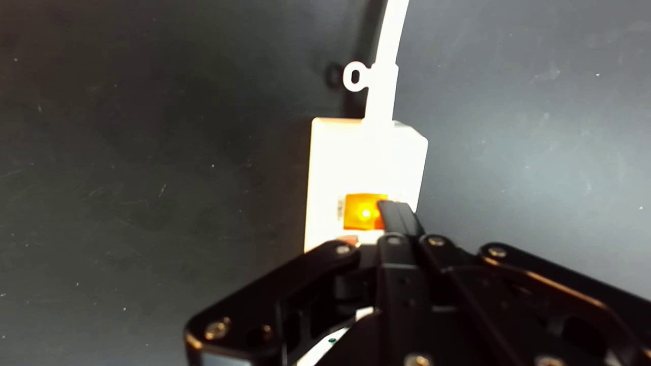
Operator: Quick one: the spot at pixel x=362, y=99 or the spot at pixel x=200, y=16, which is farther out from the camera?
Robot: the spot at pixel x=362, y=99
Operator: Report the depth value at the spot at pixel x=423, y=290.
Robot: about 9.5 cm
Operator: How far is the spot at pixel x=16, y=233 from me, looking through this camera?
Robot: about 19.3 cm
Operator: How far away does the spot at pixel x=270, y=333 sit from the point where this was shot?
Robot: about 8.7 cm
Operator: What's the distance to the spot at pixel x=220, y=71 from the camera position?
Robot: about 18.1 cm
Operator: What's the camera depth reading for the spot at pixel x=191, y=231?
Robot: about 21.0 cm
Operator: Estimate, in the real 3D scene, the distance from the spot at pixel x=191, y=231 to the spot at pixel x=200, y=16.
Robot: about 11.2 cm
